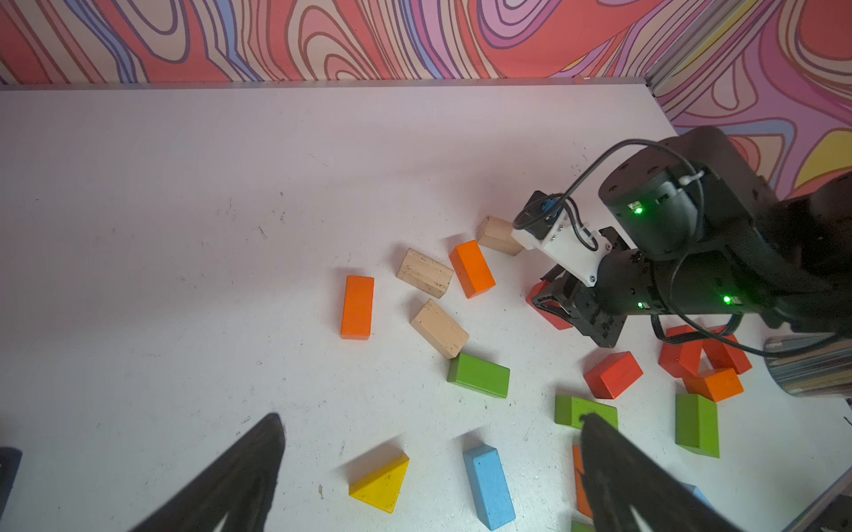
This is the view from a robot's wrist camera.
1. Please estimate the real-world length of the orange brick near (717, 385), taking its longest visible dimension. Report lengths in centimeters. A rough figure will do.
Approximately 7 centimeters.
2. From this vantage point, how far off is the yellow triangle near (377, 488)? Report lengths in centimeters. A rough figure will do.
Roughly 26 centimeters.
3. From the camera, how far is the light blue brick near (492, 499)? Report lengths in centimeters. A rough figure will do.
That's 28 centimeters.
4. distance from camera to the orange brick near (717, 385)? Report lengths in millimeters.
The orange brick near (717, 385) sits about 385 millimeters away.
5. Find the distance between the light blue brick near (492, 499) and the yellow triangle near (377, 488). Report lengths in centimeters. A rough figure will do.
Around 11 centimeters, point to point.
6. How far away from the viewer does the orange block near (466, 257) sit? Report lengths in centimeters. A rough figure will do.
The depth is 37 centimeters.
